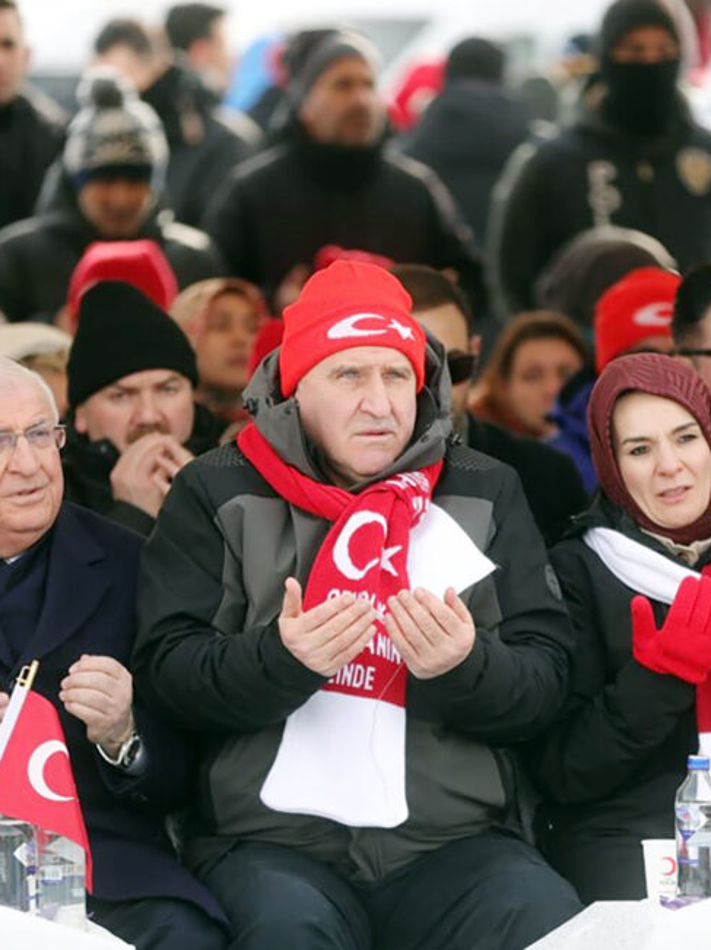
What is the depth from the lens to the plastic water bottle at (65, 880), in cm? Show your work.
Edge pixels: (60, 835), (63, 923)
Actual size across the line of sight ≈ 16.0 cm
Size in the image = √((63 - 60)² + (923 - 835)²) = 88 px
Focal length ≈ 5020 px
Distance from the camera = focal length · actual size / size in the image = 5020 · 16.0 / 88 = 912.7 cm
